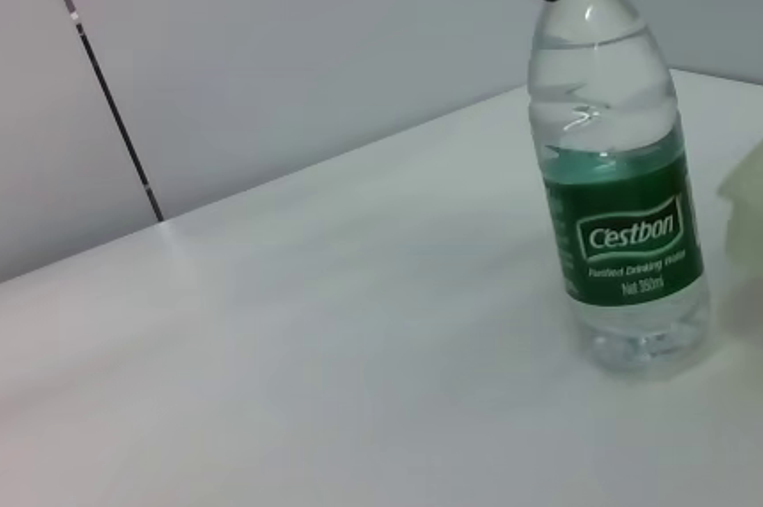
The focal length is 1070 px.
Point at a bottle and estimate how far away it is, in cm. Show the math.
Position in the image: (604, 93)
Opposite edges: (540, 159), (681, 129)
Size in the image = sqrt((681 - 540)^2 + (159 - 129)^2) = 144 px
Real size: about 5.9 cm
Distance from the camera = focal length * real size / size in the image = 1070 * 5.9 / 144 = 43.8 cm
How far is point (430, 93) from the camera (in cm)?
91.0
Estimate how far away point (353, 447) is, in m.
0.453
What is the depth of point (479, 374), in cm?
48.3
